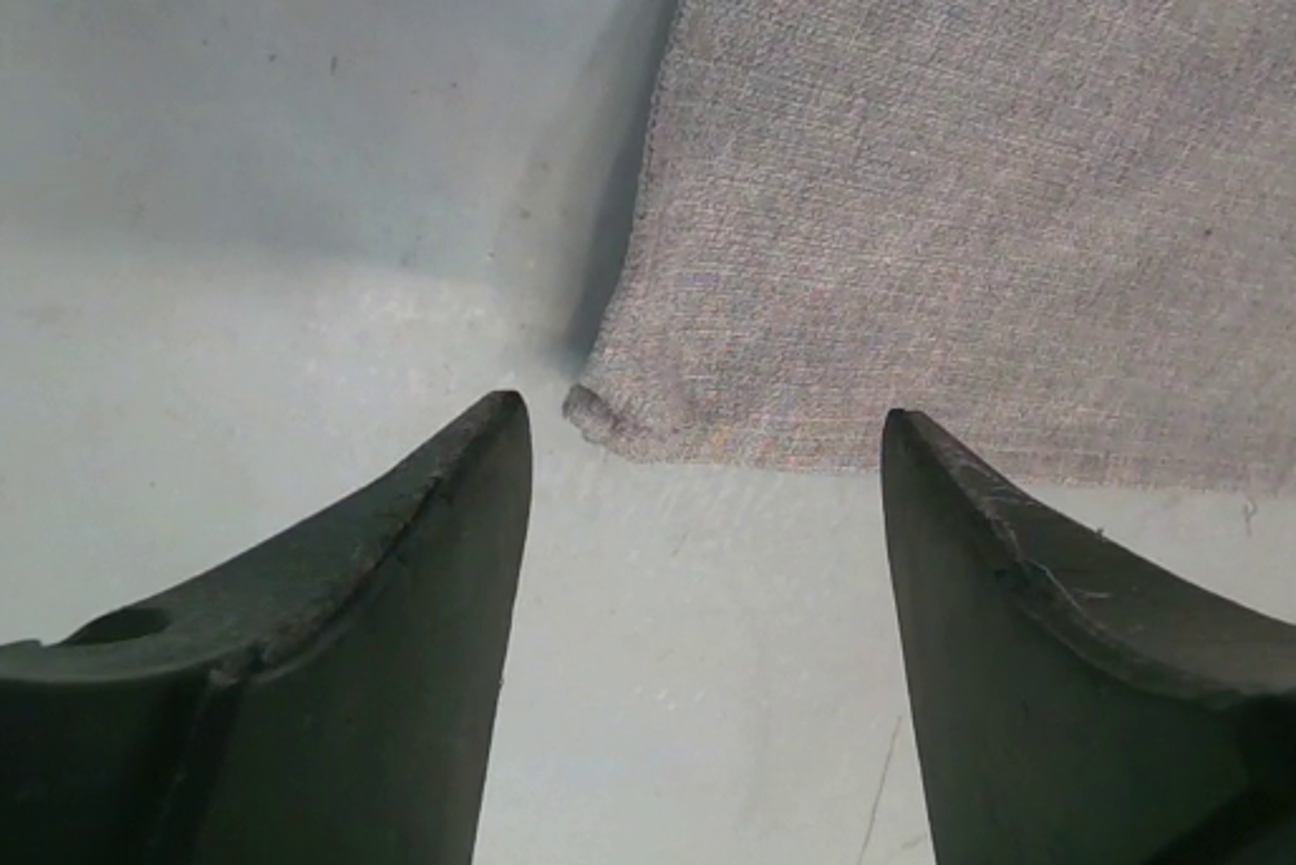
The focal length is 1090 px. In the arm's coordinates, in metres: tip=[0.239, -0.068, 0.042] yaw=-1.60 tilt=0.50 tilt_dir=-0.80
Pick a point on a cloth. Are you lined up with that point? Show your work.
Cloth: at (1214, 119)
Where the gripper would land: (623, 311)
Error right in the image ≈ 0.117 m
Error up in the image ≈ 0.018 m
Image right, in the arm's axes = (cos(yaw), sin(yaw)) = (cos(-1.60), sin(-1.60)) = (-0.029, -1.000)
Image up, in the arm's axes = (-sin(yaw), cos(yaw)) = (1.000, -0.029)
Move = error right · image right + error up · image up = 0.117 · (-0.029, -1.000) + 0.018 · (1.000, -0.029) = (0.015, -0.118) m
New position = tip + move = (0.239, -0.068) + (0.015, -0.118) = (0.254, -0.186) m
Distance to move = √(0.015² + (-0.118)²) = 0.119 m
Lined up (within 0.02 m)? 0.119 ≥ 0.02, so no
